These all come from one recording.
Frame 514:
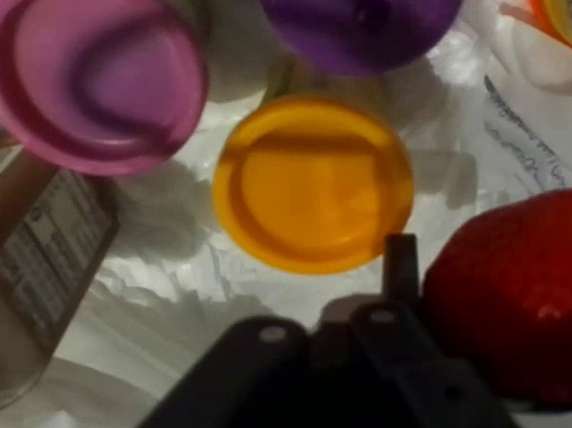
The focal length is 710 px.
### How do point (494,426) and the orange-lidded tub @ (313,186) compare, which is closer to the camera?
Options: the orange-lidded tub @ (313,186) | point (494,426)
point (494,426)

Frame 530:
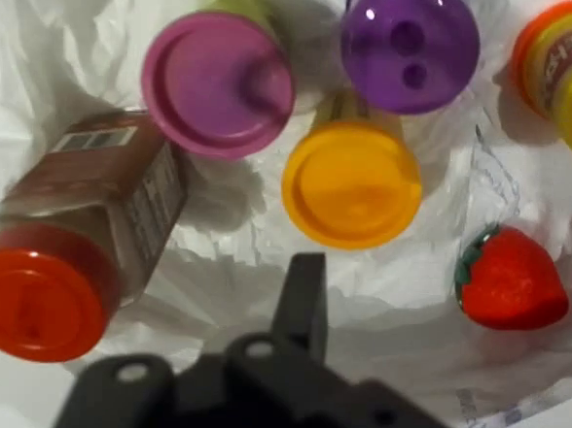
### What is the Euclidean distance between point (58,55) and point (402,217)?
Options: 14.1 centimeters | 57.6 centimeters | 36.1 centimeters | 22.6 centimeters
14.1 centimeters

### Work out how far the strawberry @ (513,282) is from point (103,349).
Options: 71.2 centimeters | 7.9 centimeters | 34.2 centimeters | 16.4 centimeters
16.4 centimeters

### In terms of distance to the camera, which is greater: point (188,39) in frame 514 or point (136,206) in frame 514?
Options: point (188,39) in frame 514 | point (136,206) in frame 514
point (136,206) in frame 514

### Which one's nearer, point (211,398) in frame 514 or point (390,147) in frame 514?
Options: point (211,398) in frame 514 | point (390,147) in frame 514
point (211,398) in frame 514

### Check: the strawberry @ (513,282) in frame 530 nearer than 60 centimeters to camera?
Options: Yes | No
Yes

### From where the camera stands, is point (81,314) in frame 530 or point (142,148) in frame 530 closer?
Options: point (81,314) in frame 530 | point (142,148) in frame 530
point (81,314) in frame 530

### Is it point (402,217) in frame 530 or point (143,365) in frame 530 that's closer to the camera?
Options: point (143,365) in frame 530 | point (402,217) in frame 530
point (143,365) in frame 530

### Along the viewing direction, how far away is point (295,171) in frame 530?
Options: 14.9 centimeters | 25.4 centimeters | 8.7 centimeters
25.4 centimeters

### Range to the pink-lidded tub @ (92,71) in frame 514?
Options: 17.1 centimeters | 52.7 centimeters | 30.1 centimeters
17.1 centimeters

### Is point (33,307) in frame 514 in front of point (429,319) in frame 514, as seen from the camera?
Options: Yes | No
No

